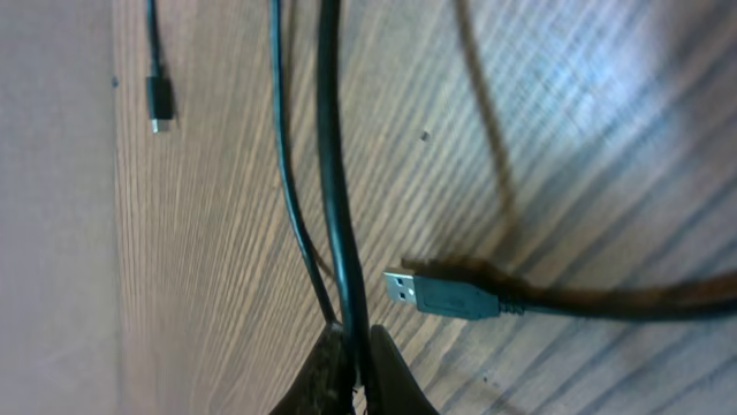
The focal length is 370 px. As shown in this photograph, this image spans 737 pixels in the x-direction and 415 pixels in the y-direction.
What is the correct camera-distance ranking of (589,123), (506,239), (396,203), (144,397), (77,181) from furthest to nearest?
1. (144,397)
2. (77,181)
3. (396,203)
4. (506,239)
5. (589,123)

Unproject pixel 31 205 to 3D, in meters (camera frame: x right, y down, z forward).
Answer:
(-0.235, 0.000, 0.260)

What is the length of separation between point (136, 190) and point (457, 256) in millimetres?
246

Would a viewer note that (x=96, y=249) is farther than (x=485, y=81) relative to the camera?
Yes

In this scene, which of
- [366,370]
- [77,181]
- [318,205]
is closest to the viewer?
[366,370]

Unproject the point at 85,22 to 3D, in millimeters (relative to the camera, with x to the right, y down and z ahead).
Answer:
(-165, -108, 219)

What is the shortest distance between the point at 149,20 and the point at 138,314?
261 millimetres

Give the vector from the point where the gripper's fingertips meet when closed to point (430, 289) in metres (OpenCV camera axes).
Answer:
(0.023, -0.006, 0.035)

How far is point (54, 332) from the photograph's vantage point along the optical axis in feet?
1.13

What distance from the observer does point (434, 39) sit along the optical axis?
116 millimetres

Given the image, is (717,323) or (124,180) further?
(124,180)

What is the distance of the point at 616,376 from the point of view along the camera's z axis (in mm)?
112

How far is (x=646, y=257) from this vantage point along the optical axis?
9.9 centimetres

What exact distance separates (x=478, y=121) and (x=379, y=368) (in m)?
0.08

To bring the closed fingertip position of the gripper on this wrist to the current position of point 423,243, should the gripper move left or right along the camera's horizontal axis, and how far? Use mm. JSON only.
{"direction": "right", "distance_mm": 22}

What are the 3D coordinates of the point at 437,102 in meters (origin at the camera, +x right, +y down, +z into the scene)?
(0.023, -0.034, 0.121)

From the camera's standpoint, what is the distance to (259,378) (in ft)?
0.79

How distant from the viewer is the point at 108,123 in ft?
0.87

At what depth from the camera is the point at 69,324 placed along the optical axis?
352 millimetres

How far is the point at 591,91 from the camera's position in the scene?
0.10m

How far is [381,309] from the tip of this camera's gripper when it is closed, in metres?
0.07

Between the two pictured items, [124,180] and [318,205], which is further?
[124,180]

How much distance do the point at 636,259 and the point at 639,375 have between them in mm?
36

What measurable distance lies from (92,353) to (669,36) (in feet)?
1.71

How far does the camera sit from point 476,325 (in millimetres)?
135

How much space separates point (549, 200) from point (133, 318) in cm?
38.8

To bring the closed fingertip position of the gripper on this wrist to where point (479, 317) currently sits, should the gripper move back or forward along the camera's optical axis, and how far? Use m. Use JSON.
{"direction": "forward", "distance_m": 0.029}
